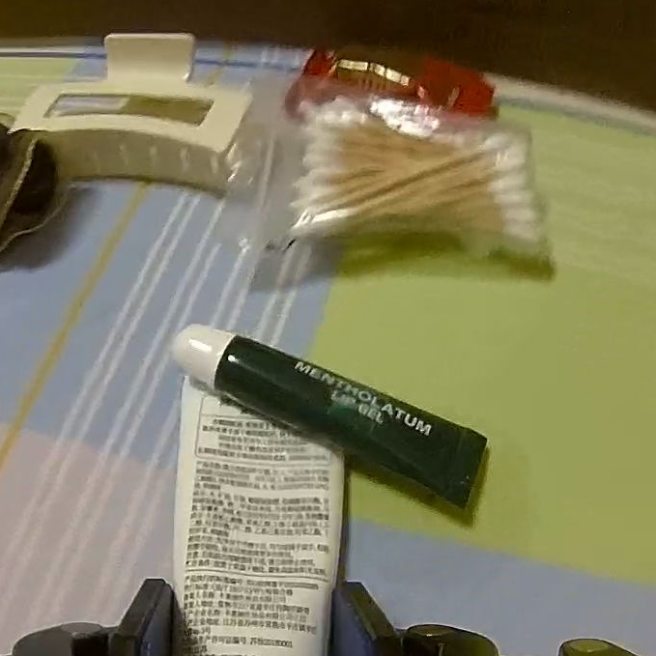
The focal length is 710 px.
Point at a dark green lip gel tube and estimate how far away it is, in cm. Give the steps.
Location: (336, 417)
Opposite edges: (173, 345), (481, 479)
Apparent span = sqrt((481 - 173)**2 + (479 - 345)**2) = 336 px
Actual span ~ 8.0 cm
Depth = focal length * actual span / apparent span = 710 * 8.0 / 336 = 16.9 cm
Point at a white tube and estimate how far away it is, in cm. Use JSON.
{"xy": [260, 578], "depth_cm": 13.7}
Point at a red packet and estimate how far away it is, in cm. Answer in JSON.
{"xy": [394, 81], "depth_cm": 21.0}
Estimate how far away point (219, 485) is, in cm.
14.9
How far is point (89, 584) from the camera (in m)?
0.17
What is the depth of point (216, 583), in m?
0.14
